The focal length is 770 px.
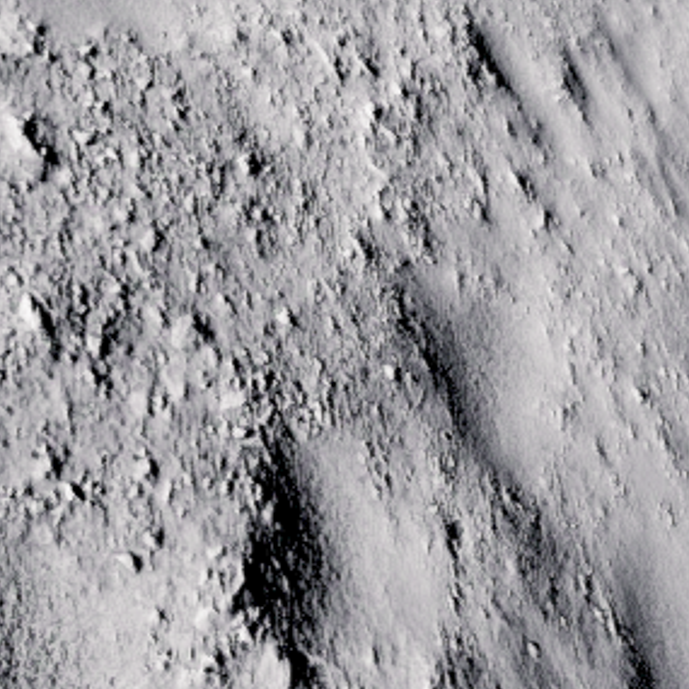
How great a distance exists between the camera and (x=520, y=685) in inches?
112

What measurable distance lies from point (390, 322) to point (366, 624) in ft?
3.73

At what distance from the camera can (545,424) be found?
3.54m

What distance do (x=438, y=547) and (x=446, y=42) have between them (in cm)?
278

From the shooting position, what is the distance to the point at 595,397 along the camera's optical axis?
390 cm

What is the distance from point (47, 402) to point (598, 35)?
214 inches

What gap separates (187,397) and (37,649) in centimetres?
76

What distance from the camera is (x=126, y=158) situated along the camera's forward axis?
247 cm

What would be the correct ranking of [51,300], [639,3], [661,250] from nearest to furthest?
1. [51,300]
2. [661,250]
3. [639,3]

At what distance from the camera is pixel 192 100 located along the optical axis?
2.78m

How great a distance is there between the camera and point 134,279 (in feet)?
7.63

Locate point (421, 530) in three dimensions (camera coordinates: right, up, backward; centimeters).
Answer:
(27, -63, -278)

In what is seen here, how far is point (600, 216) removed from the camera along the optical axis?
4.70m

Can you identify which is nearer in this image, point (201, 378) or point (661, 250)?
point (201, 378)

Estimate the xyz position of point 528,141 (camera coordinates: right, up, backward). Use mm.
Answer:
(1068, 1200, -4402)

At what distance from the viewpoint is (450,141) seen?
3855 millimetres

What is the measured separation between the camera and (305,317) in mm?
2772

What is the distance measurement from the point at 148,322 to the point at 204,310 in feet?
0.70

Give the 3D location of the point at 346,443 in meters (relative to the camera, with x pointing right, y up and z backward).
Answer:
(0.01, -0.32, -2.68)

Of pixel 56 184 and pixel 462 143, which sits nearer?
pixel 56 184

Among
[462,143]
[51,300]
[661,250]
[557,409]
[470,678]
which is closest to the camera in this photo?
[51,300]

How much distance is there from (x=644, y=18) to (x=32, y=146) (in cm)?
630
